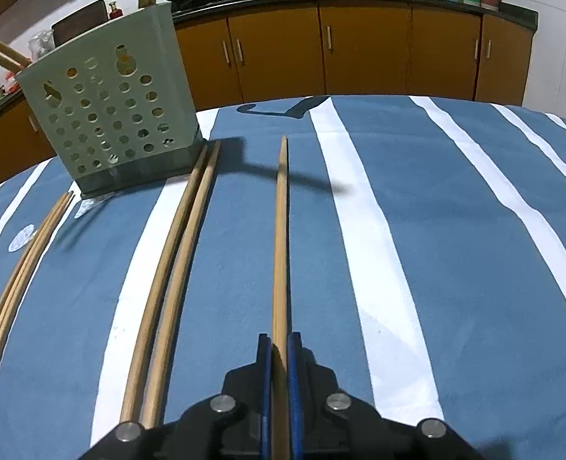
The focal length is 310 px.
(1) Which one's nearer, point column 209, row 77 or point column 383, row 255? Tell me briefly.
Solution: Going with point column 383, row 255.
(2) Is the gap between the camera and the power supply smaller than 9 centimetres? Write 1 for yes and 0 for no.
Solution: This image doesn't seem to have a power supply in it.
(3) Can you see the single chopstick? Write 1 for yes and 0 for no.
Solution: 1
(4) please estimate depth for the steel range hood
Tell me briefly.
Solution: I can't see the steel range hood here.
